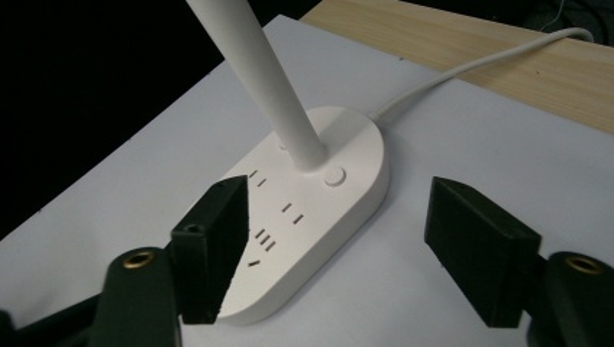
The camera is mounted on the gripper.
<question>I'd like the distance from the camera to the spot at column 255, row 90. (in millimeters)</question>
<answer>160 mm.</answer>
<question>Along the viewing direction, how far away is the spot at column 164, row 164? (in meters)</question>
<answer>0.334 m.</answer>
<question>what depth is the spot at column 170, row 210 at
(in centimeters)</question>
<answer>29.3 cm.</answer>
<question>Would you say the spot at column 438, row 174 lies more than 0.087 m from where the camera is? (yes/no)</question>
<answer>Yes.</answer>
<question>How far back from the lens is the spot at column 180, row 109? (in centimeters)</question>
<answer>37.9 cm.</answer>
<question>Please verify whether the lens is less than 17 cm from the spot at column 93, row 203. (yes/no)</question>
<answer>No.</answer>
